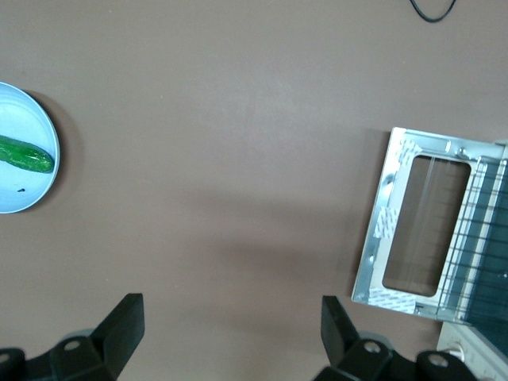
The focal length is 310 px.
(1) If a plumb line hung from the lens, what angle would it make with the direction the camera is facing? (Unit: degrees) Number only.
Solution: 8
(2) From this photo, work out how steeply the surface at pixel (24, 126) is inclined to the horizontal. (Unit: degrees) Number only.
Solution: 1
